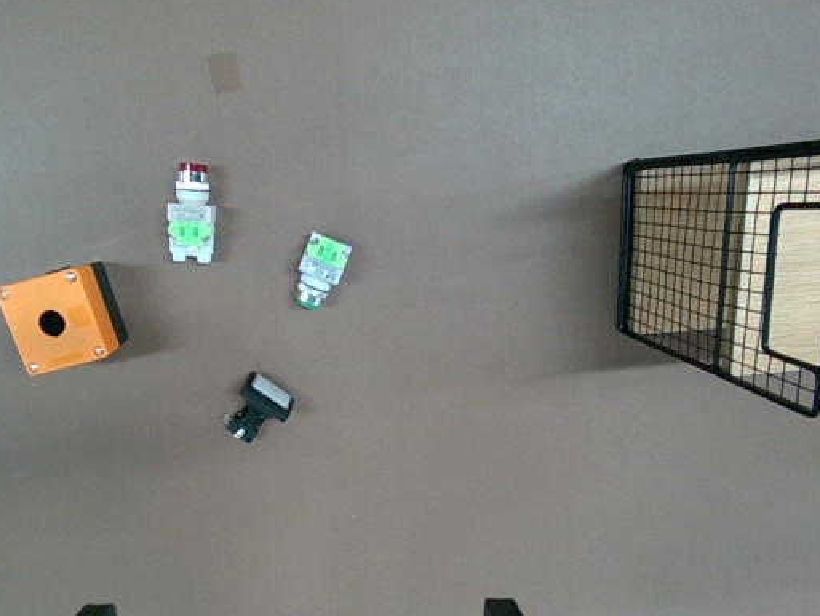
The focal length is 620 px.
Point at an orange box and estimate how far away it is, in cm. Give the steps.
Pixel: (63, 317)
Edge pixels: (12, 334), (116, 303)
Apparent size = √((116 - 12)² + (334 - 303)²) = 109 px
Actual size ≈ 8.8 cm
Distance from the camera = focal length × actual size / apparent size = 620 × 8.8 / 109 = 50.1 cm
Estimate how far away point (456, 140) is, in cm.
54.3
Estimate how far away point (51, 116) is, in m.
0.524
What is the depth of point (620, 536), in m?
0.666
